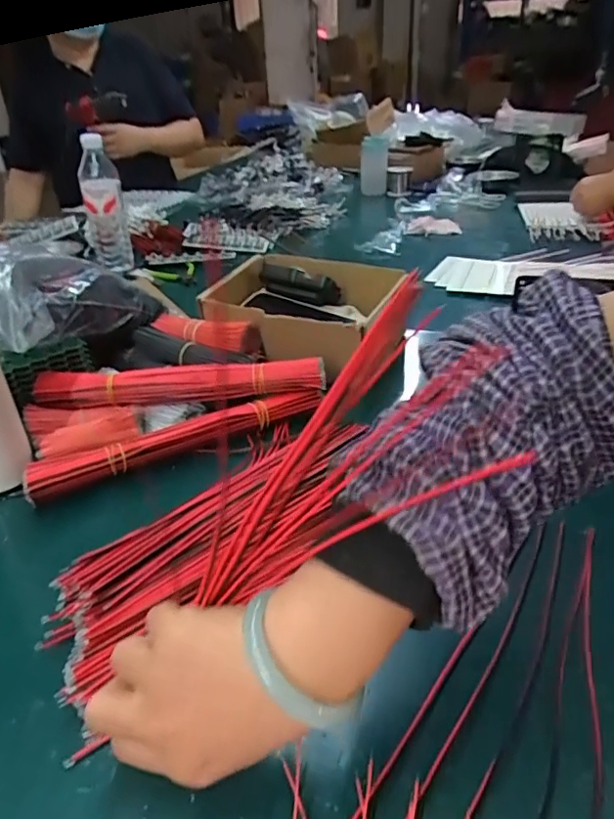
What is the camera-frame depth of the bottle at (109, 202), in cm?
97.5
